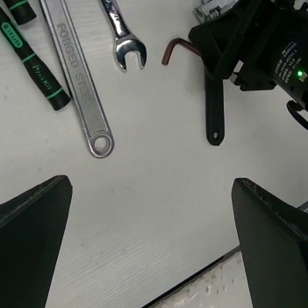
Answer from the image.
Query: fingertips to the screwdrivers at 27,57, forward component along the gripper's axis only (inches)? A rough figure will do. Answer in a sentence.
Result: In the gripper's forward direction, the gap from the tips to the screwdrivers at 27,57 measures 6 inches.
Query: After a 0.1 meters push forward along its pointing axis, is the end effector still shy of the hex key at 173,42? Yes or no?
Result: yes
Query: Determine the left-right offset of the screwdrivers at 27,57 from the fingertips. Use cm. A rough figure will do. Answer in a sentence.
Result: Seen from the wrist camera, the screwdrivers at 27,57 is offset from the fingertips by 10 centimeters left.
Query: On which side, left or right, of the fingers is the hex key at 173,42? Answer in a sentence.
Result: From the hand's current position, the hex key at 173,42 is to the right.
